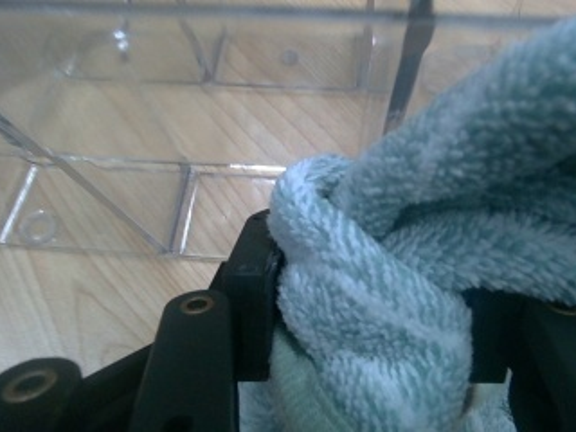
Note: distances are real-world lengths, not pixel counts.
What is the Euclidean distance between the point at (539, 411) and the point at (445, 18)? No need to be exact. 22 centimetres
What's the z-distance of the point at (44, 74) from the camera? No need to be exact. 22 centimetres
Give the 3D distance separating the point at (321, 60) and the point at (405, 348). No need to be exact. 18 centimetres
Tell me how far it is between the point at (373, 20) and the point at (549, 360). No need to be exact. 22 centimetres
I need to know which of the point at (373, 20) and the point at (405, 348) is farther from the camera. the point at (373, 20)
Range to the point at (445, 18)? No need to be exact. 22 centimetres
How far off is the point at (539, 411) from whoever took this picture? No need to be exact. 6 centimetres
